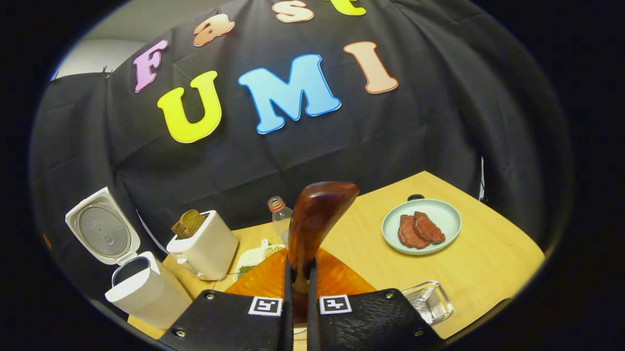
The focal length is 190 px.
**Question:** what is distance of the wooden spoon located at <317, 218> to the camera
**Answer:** About 8.7 cm.

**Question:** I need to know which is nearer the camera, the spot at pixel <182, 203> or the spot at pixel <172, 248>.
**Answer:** The spot at pixel <172, 248>.

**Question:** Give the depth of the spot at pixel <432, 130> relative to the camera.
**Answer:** About 67.4 cm.

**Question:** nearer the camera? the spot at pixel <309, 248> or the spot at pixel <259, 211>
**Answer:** The spot at pixel <309, 248>.

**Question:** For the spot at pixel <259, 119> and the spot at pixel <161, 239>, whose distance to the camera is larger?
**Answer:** The spot at pixel <161, 239>.

